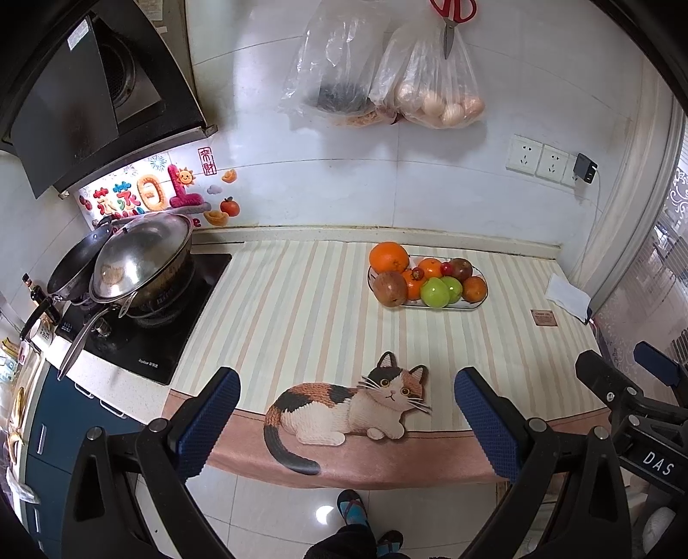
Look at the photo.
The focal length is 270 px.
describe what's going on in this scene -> it's a kitchen counter covered with a striped cloth, with a calico cat figure near the front edge and fruit in a tray at the back. pans sit on a black cooktop to the left under a range hood, and plastic bags hang on the tiled wall. two dark gripper arms reach in from the bottom, and someone's feet show on the floor below.
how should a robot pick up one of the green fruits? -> close the gripper gently around its sides and lift straight up so it doesn't bruise or knock the other fruit.
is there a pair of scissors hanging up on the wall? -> yes, a pair with red handles is hanging there.
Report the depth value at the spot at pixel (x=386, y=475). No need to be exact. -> 33 centimetres
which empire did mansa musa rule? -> the mali empire
